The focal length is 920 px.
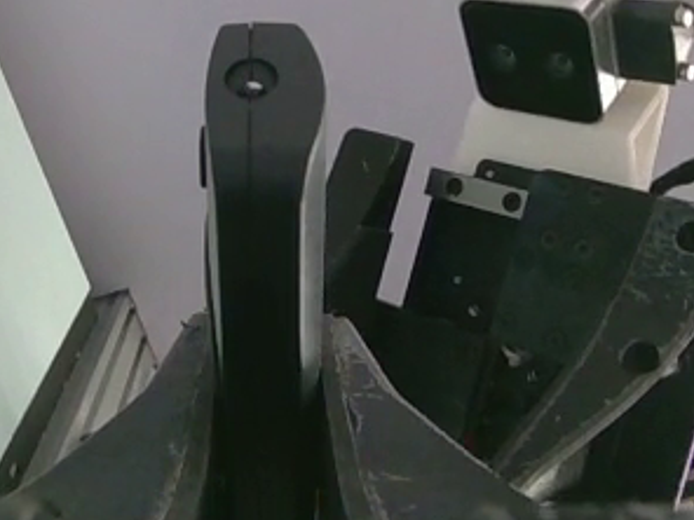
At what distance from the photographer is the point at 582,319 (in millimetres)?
250

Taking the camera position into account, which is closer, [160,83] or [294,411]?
[294,411]

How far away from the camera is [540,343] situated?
25.6cm

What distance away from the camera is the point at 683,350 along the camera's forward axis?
0.729 ft

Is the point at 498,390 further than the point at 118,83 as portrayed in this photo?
No

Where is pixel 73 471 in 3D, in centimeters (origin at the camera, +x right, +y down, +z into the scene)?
(-2.5, 1.9, 8.4)

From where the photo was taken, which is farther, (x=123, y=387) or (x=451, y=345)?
(x=123, y=387)

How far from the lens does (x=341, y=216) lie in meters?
0.277

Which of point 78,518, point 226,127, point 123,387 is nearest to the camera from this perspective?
point 78,518

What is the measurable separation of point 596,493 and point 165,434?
0.174m

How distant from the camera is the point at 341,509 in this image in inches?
3.13

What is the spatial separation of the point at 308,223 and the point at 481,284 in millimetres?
187

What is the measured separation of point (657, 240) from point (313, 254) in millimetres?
149

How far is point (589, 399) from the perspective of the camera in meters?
0.217

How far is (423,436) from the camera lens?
0.096 meters

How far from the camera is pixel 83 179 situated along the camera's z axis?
76.3cm

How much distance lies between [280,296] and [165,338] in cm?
74.3

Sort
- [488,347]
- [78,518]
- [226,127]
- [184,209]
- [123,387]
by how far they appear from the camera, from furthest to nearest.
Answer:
1. [184,209]
2. [123,387]
3. [488,347]
4. [226,127]
5. [78,518]

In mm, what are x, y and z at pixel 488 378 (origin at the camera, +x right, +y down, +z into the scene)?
(40, 33, 266)

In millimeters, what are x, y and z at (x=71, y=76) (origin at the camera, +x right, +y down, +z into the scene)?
(-226, -151, 728)

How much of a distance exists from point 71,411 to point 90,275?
0.212 meters

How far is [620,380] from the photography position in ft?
0.717

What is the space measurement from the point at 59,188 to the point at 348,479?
727mm
